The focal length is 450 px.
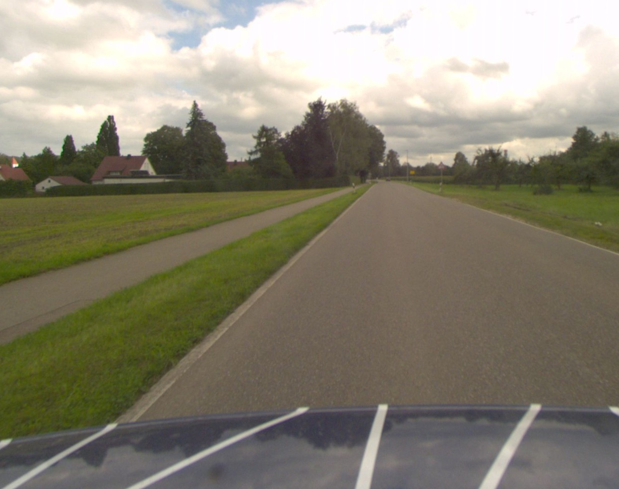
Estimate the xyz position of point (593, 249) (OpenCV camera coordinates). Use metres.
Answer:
(6.56, 0.16, 9.53)

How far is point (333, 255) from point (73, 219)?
2918cm

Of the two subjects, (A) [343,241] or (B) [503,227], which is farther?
(B) [503,227]

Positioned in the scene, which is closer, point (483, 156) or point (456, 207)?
point (456, 207)

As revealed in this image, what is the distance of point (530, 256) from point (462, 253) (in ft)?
4.58

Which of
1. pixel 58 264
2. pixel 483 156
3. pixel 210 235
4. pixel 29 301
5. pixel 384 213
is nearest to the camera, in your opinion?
pixel 29 301

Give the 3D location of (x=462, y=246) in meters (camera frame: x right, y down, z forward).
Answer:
(3.62, 0.05, 10.17)

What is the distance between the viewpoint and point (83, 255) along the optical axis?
1419 cm

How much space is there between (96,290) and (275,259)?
3378mm

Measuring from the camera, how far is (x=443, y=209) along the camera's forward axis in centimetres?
2114

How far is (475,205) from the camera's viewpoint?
24490mm

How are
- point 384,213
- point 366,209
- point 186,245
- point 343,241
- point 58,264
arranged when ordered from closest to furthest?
point 343,241 → point 58,264 → point 186,245 → point 384,213 → point 366,209

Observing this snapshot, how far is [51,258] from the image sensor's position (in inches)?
574

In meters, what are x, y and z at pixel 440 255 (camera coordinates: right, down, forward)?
(2.76, 0.23, 9.11)

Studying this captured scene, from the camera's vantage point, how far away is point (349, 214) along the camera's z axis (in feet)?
62.2

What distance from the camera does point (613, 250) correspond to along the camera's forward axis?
9523 mm

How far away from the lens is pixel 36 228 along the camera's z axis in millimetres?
27776

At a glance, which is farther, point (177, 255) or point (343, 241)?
point (177, 255)

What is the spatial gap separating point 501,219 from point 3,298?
14313 mm

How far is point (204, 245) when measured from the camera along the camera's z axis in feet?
49.1

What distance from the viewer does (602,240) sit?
35.3 feet

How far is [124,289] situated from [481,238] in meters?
8.21

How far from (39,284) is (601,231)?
1454 centimetres
